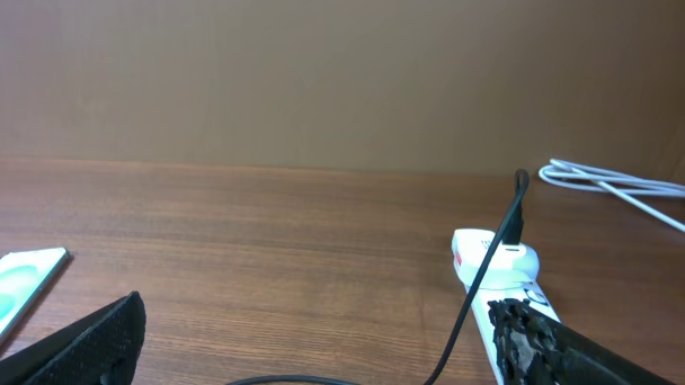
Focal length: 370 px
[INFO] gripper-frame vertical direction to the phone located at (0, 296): Down.
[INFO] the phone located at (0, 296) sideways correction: Left: 30.8cm.
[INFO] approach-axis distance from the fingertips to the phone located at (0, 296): 19.6cm.
